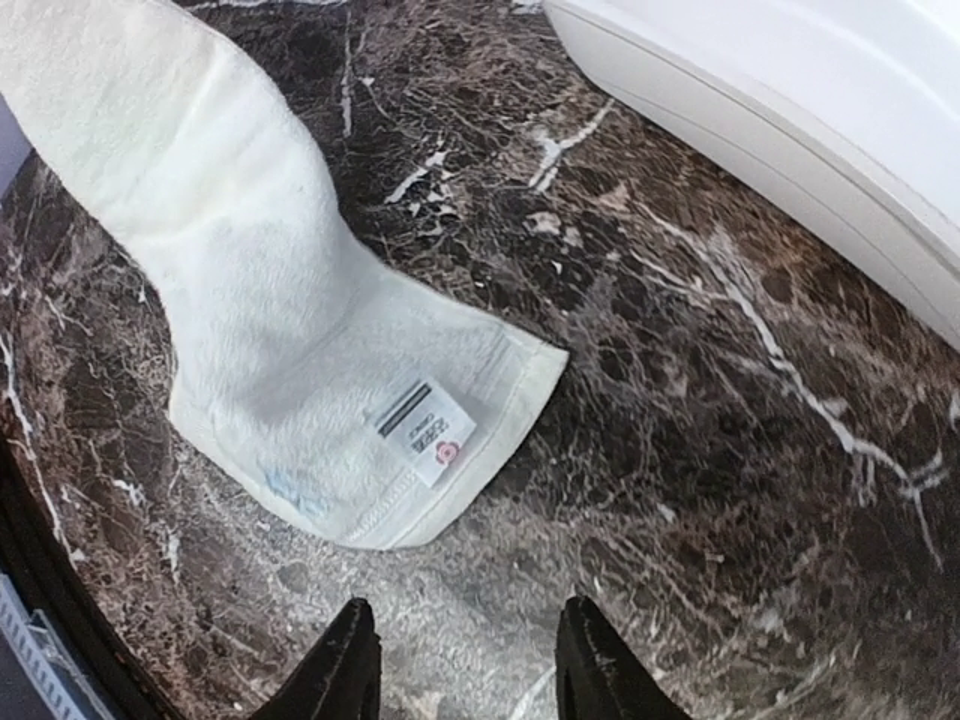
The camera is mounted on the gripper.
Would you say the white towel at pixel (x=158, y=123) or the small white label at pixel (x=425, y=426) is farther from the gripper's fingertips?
the white towel

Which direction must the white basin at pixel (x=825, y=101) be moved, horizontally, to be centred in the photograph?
left

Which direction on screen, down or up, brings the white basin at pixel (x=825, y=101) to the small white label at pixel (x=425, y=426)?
down

